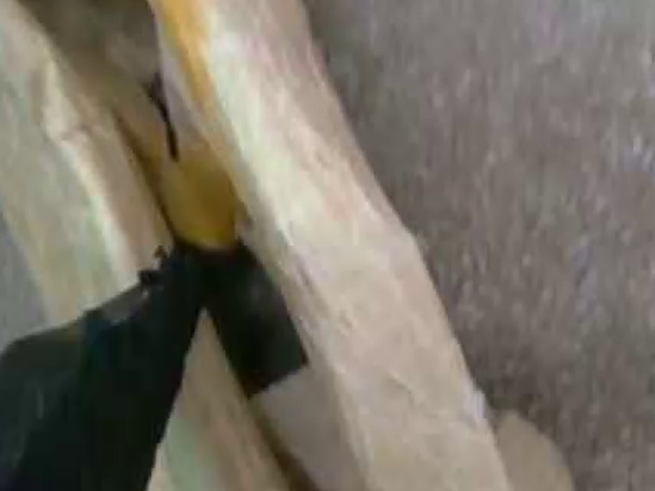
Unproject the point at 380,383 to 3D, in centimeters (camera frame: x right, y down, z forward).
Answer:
(0.8, 1.4, 10.3)

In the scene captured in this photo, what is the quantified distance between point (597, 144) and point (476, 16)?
0.106ft

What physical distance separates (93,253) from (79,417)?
40 millimetres

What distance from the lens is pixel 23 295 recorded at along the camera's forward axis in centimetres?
16.2

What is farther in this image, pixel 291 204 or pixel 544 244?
pixel 544 244

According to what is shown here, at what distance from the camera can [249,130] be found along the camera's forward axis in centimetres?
11.2

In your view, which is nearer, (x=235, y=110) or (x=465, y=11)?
(x=235, y=110)

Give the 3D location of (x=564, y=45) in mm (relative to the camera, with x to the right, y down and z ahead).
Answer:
(50, -32, 153)

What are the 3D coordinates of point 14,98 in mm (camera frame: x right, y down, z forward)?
(-48, -17, 128)

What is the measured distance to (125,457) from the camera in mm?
104

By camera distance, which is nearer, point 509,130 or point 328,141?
point 328,141

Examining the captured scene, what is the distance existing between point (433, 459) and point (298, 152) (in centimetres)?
3.8

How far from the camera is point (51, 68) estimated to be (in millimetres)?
128

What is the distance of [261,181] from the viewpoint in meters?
0.110

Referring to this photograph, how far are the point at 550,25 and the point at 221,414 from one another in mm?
89

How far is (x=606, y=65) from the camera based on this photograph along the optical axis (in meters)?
0.152

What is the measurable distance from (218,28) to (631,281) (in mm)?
89

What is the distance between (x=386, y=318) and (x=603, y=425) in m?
0.066

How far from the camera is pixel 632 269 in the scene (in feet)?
0.481

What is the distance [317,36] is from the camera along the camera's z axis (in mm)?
160

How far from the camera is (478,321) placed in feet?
0.491
